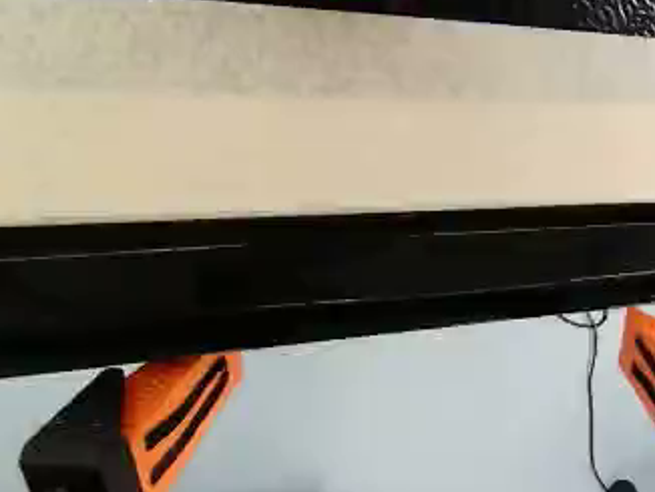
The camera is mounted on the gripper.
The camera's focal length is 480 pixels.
Give an estimate of the distance between the fridge door at [372, 286] and the pale strip at [372, 113]. Give it in centimetres. Round it. Reply in plain English.
=> The distance is about 5 cm.
Tell me the distance from the camera to the pale strip at [372, 113]. Give it in centimetres. Round it. Reply in plain English.
=> About 12 cm.
What's the camera's distance to the spot at [453, 388] in centimetres? Round it. Reply in plain English.
=> The depth is 102 cm.
Is the spot at [240, 440] nearer the camera than the spot at [350, 258], or is it the reverse? Reply in plain English.
=> The spot at [350, 258] sits closer.
Next: the spot at [181, 450] or the fridge door at [372, 286], which is closer to the camera? Reply in plain English.
=> the fridge door at [372, 286]
